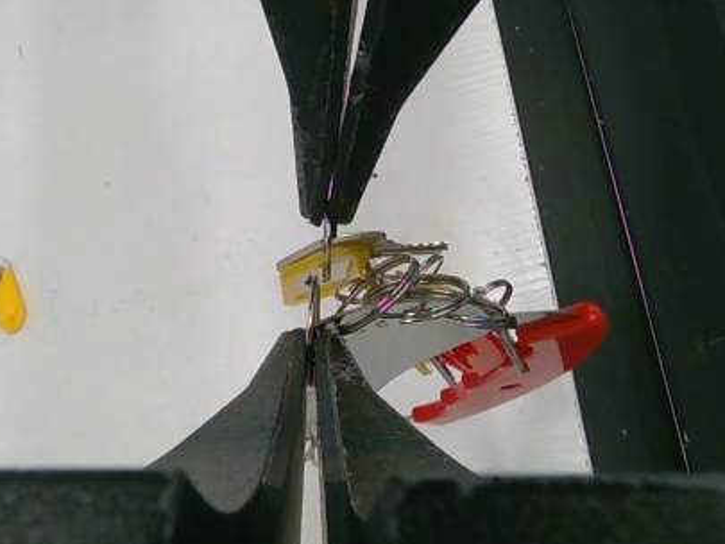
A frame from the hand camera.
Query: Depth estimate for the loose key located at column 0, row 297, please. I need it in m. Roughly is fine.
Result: 0.45 m
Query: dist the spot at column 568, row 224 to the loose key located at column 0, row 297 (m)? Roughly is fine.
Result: 0.36 m
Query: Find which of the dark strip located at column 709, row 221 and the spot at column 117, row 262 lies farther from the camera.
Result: the spot at column 117, row 262
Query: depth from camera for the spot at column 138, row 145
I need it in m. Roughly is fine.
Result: 0.45 m
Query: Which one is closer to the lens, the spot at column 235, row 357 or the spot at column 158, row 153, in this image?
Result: the spot at column 235, row 357
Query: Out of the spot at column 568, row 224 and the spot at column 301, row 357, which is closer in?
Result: the spot at column 301, row 357
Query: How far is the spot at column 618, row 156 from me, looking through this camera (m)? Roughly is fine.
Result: 0.34 m
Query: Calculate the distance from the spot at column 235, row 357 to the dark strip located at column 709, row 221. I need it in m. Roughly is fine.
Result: 0.24 m
